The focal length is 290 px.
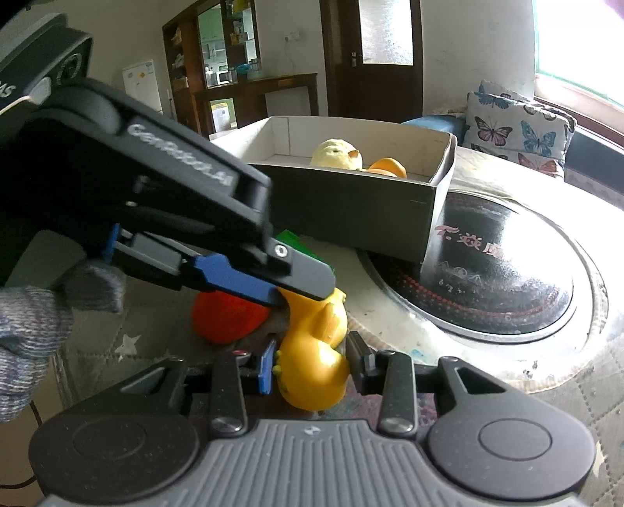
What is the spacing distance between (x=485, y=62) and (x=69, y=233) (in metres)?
2.144

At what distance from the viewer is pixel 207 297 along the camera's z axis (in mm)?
183

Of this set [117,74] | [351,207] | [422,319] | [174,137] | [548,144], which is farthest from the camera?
[117,74]

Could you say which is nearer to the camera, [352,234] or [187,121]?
[352,234]

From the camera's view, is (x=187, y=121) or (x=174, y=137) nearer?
(x=174, y=137)

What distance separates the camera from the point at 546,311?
18.1 cm

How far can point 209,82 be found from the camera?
3656mm

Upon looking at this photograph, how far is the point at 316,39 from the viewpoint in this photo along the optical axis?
190.9cm

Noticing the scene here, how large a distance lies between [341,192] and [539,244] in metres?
0.236

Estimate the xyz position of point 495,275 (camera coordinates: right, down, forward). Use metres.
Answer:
(0.161, 0.004, 0.221)

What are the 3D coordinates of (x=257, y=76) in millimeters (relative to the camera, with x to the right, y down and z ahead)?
(-538, -1843, 2272)

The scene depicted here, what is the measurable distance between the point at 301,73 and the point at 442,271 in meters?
2.696

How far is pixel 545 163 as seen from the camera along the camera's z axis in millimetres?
1054

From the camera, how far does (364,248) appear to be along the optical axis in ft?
0.805

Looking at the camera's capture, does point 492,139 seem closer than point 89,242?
No

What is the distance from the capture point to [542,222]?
284mm

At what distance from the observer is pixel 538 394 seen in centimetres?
13.0

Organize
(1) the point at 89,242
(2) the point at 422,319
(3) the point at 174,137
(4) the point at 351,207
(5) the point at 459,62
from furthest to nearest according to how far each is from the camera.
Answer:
1. (5) the point at 459,62
2. (4) the point at 351,207
3. (2) the point at 422,319
4. (1) the point at 89,242
5. (3) the point at 174,137

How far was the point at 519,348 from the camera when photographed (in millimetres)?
161

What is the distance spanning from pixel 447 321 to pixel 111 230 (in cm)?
20.8

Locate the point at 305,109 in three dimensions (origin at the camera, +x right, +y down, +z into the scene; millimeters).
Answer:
(-74, -1517, 2439)

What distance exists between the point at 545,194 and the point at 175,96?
503.1 cm

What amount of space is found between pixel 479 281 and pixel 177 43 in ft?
16.153
